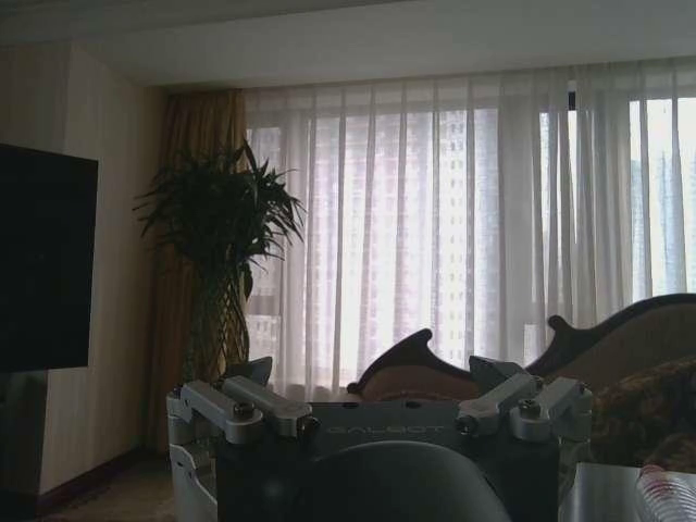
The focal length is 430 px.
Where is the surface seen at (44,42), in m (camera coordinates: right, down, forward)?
(-1.489, -1.089, 2.066)

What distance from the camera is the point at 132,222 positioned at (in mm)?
2474

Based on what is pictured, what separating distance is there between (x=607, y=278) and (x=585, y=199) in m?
0.456

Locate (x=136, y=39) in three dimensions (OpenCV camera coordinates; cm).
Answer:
(-101.5, -107.9, 201.6)

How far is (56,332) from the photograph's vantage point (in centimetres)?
182.5

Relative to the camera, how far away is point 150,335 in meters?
2.658

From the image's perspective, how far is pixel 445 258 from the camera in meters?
2.483

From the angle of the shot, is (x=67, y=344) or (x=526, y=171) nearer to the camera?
(x=67, y=344)

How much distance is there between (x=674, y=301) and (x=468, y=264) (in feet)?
3.276

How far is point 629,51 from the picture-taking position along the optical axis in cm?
212.5

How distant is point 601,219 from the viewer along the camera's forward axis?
7.745 ft

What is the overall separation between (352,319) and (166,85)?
1.820 metres

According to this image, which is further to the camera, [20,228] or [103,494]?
[103,494]

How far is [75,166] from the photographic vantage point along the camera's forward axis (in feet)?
6.163

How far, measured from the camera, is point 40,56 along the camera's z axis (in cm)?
207.0

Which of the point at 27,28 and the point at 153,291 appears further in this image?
the point at 153,291

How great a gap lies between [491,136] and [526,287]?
2.946 ft
